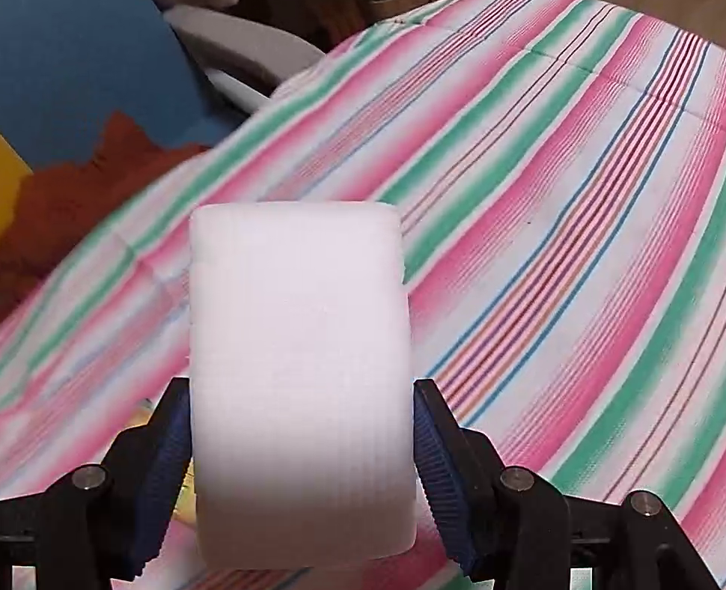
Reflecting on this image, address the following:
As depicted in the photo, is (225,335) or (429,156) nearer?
(225,335)

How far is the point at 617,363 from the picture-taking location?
190 millimetres

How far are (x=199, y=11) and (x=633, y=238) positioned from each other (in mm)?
778

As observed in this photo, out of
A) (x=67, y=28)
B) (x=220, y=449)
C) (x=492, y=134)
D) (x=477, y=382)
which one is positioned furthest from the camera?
(x=67, y=28)

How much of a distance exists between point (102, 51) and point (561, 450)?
873 mm

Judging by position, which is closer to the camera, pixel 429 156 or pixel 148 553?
pixel 148 553

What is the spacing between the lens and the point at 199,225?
115mm

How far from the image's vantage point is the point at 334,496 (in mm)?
109

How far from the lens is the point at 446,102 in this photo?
31.5cm

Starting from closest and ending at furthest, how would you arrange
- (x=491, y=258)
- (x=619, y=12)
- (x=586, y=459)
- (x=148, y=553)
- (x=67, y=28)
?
(x=148, y=553)
(x=586, y=459)
(x=491, y=258)
(x=619, y=12)
(x=67, y=28)

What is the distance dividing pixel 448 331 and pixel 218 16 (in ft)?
2.164

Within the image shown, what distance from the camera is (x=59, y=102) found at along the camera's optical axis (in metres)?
0.640

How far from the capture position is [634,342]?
0.192m

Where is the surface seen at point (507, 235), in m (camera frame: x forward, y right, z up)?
(0.245, 0.081, 0.032)

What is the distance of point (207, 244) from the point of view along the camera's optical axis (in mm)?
113

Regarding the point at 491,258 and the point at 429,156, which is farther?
the point at 429,156

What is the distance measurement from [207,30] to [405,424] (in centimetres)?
69.7

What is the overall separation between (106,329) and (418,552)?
258 mm

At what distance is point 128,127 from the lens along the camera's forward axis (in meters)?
0.583

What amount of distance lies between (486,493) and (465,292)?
0.543ft

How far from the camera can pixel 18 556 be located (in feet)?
0.188

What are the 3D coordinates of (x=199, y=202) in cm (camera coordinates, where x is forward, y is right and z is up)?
(33.2, -12.4, 7.0)

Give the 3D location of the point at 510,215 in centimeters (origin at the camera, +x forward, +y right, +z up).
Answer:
(25.1, 8.5, 4.4)
